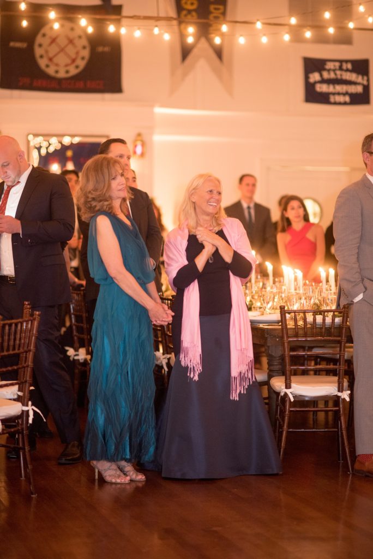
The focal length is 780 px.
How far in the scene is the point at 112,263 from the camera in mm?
4207

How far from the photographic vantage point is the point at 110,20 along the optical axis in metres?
10.3

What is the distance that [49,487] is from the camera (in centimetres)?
425

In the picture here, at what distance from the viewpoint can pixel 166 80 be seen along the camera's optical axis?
430 inches

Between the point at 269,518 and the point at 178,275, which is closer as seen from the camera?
the point at 269,518

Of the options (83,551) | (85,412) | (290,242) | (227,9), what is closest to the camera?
(83,551)

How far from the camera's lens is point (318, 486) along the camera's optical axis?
4242 mm

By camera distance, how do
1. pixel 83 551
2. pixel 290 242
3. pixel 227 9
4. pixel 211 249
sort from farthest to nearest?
pixel 227 9 → pixel 290 242 → pixel 211 249 → pixel 83 551

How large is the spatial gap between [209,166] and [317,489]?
763cm

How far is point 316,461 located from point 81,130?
692 cm

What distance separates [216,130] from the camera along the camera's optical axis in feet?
36.7

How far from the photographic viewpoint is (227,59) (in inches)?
440

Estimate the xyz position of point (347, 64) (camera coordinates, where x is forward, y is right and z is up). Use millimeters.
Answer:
(11453, 2368, 3162)

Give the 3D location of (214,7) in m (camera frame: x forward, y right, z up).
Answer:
(10.45, 0.38, 3.64)

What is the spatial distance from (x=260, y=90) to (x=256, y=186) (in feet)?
5.12

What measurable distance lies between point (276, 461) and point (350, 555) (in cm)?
130

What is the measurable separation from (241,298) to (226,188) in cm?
696

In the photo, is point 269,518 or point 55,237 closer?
point 269,518

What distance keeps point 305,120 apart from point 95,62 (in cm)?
317

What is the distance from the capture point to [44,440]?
5.50m

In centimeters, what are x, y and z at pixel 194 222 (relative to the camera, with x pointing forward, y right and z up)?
(459, 5, 34)

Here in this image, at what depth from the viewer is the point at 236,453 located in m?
4.46

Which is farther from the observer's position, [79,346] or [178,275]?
[79,346]
